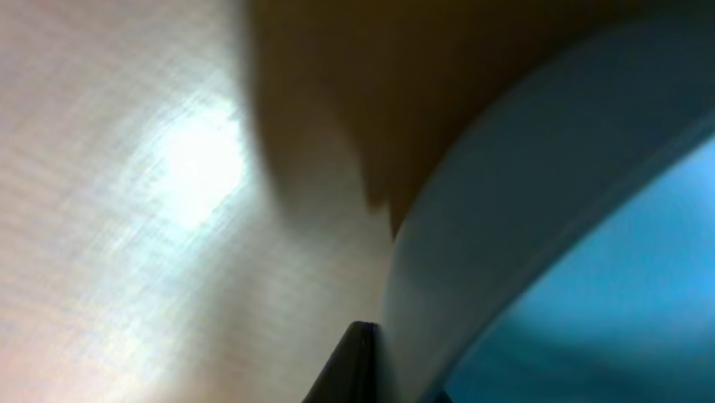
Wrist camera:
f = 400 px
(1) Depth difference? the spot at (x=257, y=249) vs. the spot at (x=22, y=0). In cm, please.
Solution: 3.5 cm
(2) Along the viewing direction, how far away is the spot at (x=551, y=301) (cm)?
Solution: 13.0 cm
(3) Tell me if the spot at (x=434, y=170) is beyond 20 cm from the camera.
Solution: no
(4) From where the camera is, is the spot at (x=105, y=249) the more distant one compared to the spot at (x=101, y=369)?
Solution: no
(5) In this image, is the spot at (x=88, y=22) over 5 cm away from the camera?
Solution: yes
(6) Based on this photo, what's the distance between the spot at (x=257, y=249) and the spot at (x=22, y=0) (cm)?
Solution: 7.5 cm
